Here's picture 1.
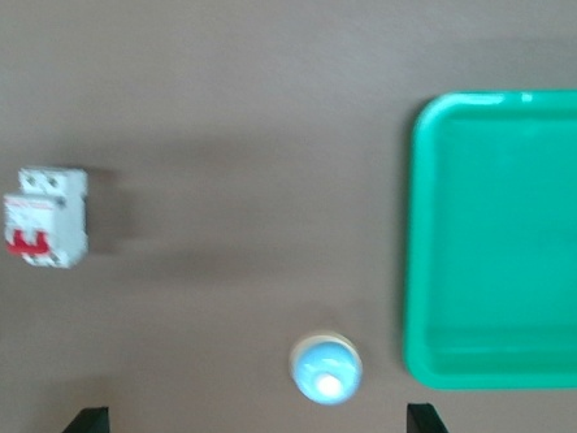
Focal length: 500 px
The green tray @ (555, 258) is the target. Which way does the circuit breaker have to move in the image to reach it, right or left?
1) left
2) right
2
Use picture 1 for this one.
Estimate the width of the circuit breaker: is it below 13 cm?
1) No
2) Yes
2
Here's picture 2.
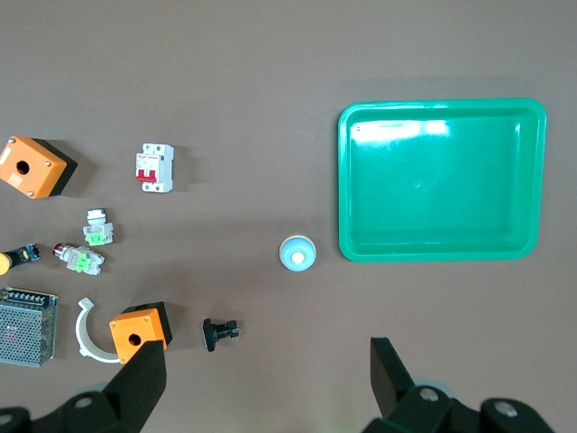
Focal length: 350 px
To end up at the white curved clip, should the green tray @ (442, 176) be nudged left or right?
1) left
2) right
1
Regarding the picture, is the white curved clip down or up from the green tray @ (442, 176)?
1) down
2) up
1
